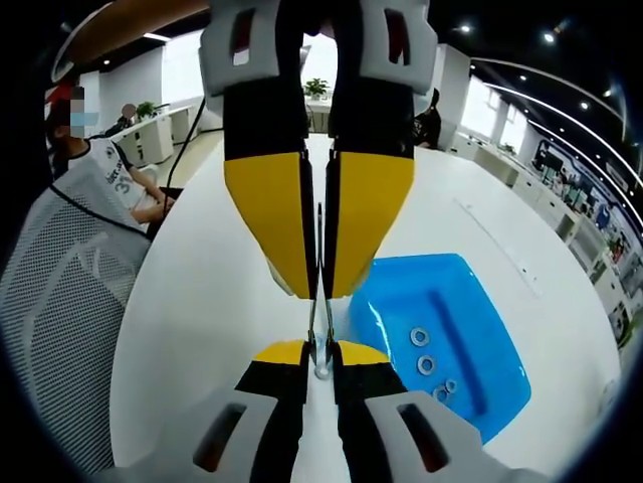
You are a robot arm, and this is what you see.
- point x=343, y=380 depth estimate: 7 cm
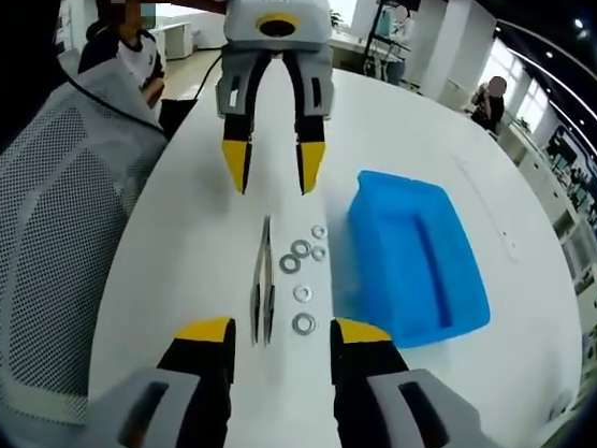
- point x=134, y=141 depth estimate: 23 cm
